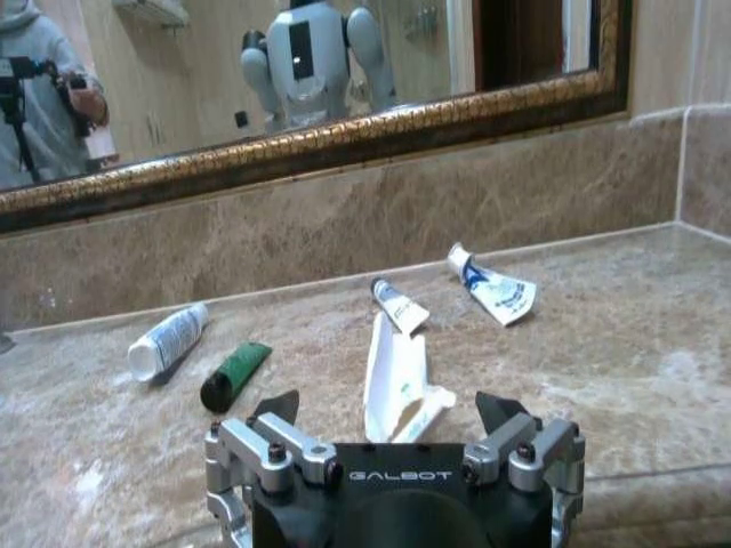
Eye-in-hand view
Find the difference in distance from the camera, the spot at (56, 103) versus the spot at (154, 397).
Answer:
40.0 inches.
what is distance between the crumpled white-and-blue tube seen at (491, 288) and the spot at (572, 434)
Answer:
11.7 inches.
Of the two, the crumpled white-and-blue tube seen at (491, 288) and the spot at (412, 274), which is closest to the camera?
Answer:
The crumpled white-and-blue tube seen at (491, 288).
Give the depth of the spot at (572, 434) relative to the camera.
Answer:
6.1 inches.
Is the spot at (432, 156) nearer to the camera than the spot at (110, 428), or the other way round?
Answer:
The spot at (110, 428).
How far is the spot at (496, 243) from where the picture was taken?
Answer:
22.4 inches.
Judging from the image, how far is the spot at (56, 103) from the spot at (412, 274)?
Answer:
62.7 inches.
